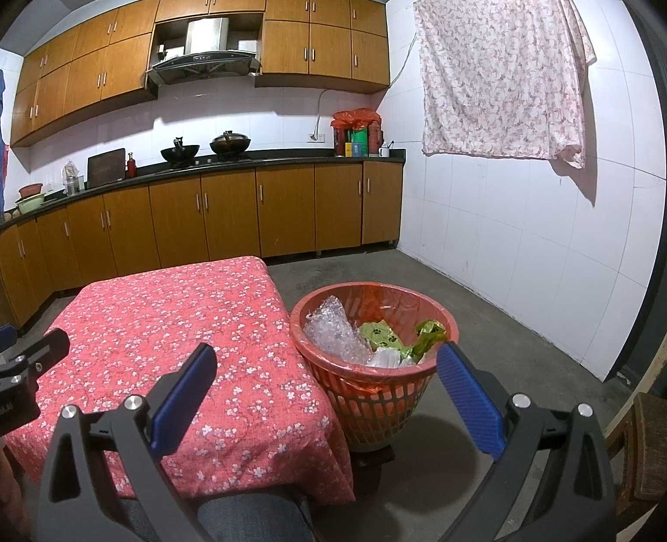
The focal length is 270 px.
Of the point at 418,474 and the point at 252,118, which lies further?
the point at 252,118

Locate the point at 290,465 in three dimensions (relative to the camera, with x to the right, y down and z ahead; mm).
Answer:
(-45, 208, 229)

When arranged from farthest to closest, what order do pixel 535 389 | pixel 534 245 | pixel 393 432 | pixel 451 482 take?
pixel 534 245 > pixel 535 389 > pixel 451 482 > pixel 393 432

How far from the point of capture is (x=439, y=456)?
0.599 meters

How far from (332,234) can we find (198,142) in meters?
1.393

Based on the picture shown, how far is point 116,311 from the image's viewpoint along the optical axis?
42.1 centimetres

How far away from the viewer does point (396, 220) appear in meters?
2.172

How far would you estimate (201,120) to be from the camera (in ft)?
5.926

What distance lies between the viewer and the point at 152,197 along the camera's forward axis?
1.445 meters

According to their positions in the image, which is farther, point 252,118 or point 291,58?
point 252,118

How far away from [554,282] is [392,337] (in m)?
1.087

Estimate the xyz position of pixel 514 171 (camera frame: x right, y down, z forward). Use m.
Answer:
(0.949, -0.521, 1.098)

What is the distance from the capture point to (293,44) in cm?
151.3

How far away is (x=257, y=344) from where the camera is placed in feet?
1.197

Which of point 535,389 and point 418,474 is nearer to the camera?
point 418,474

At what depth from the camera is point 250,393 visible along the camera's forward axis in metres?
0.279

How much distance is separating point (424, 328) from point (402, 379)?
13.9 centimetres

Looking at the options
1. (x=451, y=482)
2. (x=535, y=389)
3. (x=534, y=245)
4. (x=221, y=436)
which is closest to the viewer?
(x=221, y=436)

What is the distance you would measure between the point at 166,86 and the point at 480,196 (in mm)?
2573

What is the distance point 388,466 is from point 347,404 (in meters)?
0.438

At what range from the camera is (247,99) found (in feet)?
6.168

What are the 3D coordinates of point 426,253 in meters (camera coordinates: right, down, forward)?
(0.700, -0.131, 1.926)

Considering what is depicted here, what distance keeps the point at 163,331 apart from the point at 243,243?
1.501m
